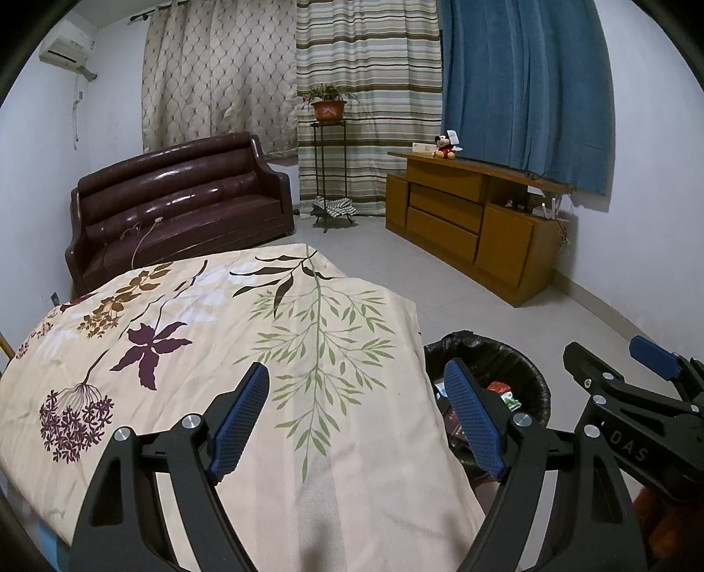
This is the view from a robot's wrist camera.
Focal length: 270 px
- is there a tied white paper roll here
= Nope.
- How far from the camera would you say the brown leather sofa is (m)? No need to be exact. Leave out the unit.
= 1.8
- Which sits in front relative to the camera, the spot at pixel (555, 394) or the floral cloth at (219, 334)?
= floral cloth at (219, 334)
